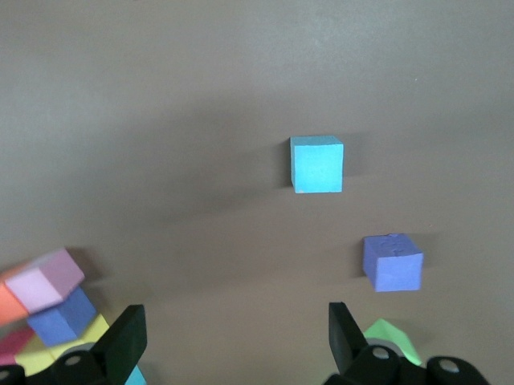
If the pink block near (46, 281) were mistakenly moved to exactly where the blue block near (316, 156) is, would it shift to the left or right? Answer in JSON.
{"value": "right"}
If the pink block near (46, 281) were nudged slightly to the left in the image, would the gap between it and the blue block near (316, 156) in the photo shrink? Answer in JSON.
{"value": "no"}
